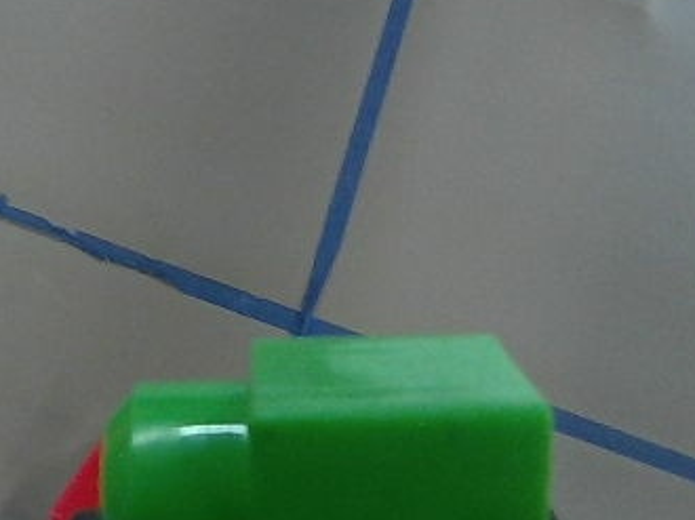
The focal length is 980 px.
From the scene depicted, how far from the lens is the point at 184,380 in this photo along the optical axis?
0.41m

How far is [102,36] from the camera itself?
427mm

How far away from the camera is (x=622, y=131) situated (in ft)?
1.57

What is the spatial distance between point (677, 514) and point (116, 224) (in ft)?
0.89

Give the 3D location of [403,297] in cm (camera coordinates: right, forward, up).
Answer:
(2.4, 43.6, -1.6)

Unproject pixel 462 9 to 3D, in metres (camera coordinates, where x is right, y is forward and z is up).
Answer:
(0.055, 0.473, 0.120)

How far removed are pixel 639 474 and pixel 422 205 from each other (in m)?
0.15

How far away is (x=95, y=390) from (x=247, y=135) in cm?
13.0

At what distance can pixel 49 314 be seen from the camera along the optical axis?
39.7 centimetres

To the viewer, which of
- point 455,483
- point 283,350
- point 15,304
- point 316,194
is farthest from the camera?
point 316,194

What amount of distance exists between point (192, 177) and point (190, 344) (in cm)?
7.3

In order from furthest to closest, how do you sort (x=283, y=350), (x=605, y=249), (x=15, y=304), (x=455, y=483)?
(x=605, y=249)
(x=15, y=304)
(x=283, y=350)
(x=455, y=483)

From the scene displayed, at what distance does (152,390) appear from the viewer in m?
0.15

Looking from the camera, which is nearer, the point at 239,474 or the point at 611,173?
the point at 239,474

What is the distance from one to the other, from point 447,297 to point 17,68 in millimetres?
215

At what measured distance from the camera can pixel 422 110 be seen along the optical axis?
45.7 centimetres

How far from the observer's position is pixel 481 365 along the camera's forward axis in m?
0.14

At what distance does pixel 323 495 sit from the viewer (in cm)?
12.8

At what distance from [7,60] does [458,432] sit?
0.35 metres

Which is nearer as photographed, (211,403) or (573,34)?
(211,403)

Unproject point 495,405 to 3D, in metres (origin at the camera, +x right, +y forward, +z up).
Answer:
(0.019, 0.129, -0.018)

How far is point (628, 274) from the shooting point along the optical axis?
46.5 cm

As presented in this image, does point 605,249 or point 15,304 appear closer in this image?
point 15,304
